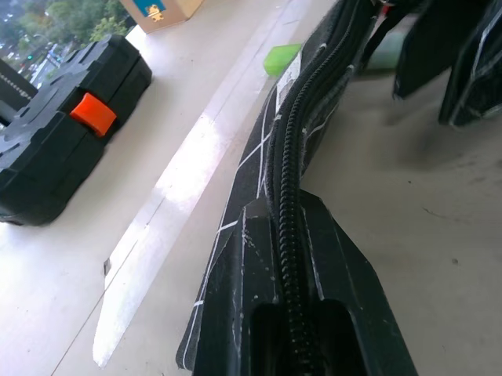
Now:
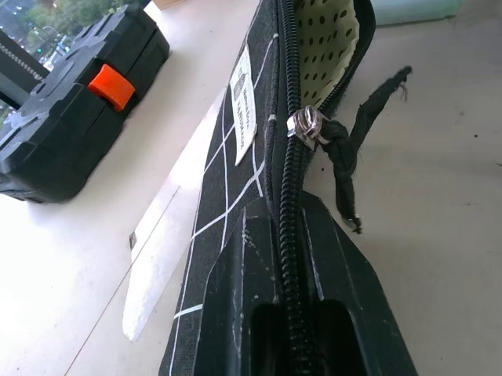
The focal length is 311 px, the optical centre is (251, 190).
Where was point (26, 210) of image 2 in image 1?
[5, 232]
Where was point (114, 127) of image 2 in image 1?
[95, 152]
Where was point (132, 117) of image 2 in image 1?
[113, 142]
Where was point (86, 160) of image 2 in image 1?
[66, 184]
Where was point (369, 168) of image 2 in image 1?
hidden
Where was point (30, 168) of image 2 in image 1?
[10, 193]
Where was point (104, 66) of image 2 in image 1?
[86, 94]
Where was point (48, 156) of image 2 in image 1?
[28, 182]
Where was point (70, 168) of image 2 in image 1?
[51, 193]
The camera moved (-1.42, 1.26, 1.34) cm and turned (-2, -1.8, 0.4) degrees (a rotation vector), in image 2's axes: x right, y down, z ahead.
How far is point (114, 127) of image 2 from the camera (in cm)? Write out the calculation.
Same point in image 1: (95, 152)
Lens distortion: small
Corrected for the turn = (95, 152) rotated by (2, 1.8, -0.4) degrees = (106, 143)
Disparity in y = 143 - 127 = 16 px
Pixels from centre = 143 - 190 = -47 px
Depth = (focal length * move down - pixels from centre * move ahead) / disparity = (311 * 1.26 - (-47) * 1.34) / 16 = (391.86 - (-62.98)) / 16 = 454.84 / 16 = 28.4 cm
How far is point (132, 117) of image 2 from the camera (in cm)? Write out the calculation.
Same point in image 1: (113, 142)
Lens distortion: small
Corrected for the turn = (113, 142) rotated by (2, 1.8, -0.4) degrees = (123, 132)
Disparity in y = 132 - 117 = 15 px
Pixels from centre = 132 - 190 = -58 px
Depth = (focal length * move down - pixels from centre * move ahead) / disparity = (311 * 1.26 - (-58) * 1.34) / 15 = (391.86 - (-77.72)) / 15 = 469.58 / 15 = 31.3 cm
